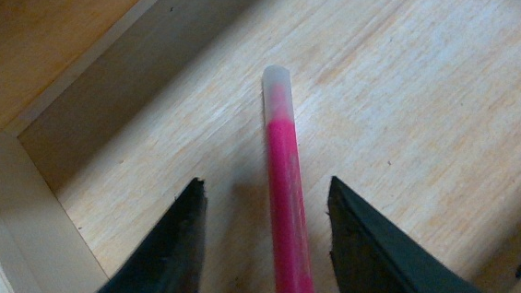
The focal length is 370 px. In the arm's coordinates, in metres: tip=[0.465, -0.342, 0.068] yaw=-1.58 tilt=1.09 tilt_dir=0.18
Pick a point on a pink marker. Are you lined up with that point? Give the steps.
Pink marker: pixel (288, 244)
Going straight down, the gripper lands at: (294, 249)
Gap right in the picture ≈ -0.002 m
Gap up in the picture ≈ 0.002 m
Picture right, in the arm's axes = (cos(yaw), sin(yaw)) = (cos(-1.58), sin(-1.58)) = (-0.009, -1.000)
Picture up, in the arm's axes = (-sin(yaw), cos(yaw)) = (1.000, -0.009)
Move = gap right * picture right + gap up * picture up = -0.002 * (-0.009, -1.000) + 0.002 * (1.000, -0.009) = (0.002, 0.002) m
New position = tip + move = (0.465, -0.342) + (0.002, 0.002) = (0.467, -0.340) m
Length of the move = sqrt(0.002^2 + 0.002^2) = 0.003 m
Lined up (within 0.02 m)? 0.003 < 0.02, so yes
